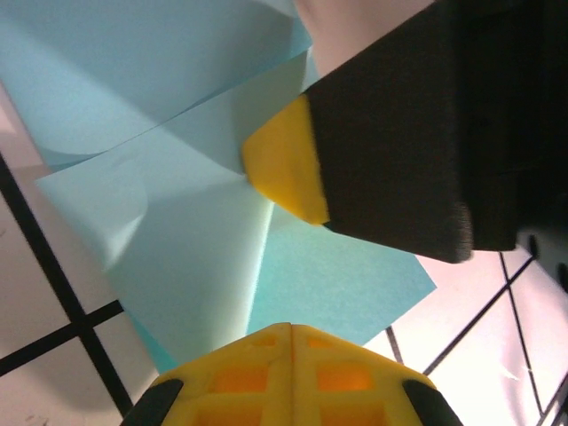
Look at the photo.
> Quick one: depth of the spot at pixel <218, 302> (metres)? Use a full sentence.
Along the camera's viewing axis, the spot at pixel <218, 302> is 0.114m out.
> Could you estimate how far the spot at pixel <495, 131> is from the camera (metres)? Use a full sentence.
The distance from the camera to the spot at pixel <495, 131> is 0.079m.
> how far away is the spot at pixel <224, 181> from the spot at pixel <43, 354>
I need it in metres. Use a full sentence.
Between the spot at pixel <43, 354> and the spot at pixel <224, 181>, the distance is 0.068m.
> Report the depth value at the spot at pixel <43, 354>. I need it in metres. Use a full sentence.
The range from the camera to the spot at pixel <43, 354> is 0.089m.
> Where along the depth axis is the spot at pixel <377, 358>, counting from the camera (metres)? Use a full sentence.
The camera sees the spot at pixel <377, 358> at a depth of 0.072m.
